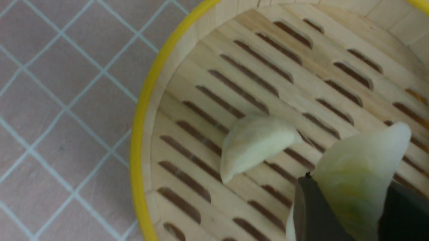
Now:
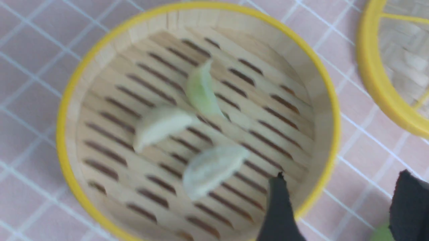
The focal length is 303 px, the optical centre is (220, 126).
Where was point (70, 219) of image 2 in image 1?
out of view
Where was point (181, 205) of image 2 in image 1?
out of view
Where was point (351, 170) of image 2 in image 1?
out of view
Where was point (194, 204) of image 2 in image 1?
out of view
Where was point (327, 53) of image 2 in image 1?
out of view
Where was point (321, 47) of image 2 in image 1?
out of view
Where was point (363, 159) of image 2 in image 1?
out of view
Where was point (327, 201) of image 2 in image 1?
out of view
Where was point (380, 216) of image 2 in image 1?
out of view
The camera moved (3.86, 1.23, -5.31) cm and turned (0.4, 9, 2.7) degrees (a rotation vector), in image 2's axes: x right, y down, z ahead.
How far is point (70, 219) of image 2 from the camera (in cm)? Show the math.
Same point in image 1: out of view, so can't triangulate
Depth ~ 26.6 cm
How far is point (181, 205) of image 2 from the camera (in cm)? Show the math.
Same point in image 1: out of view, so can't triangulate
Depth ~ 24.9 cm
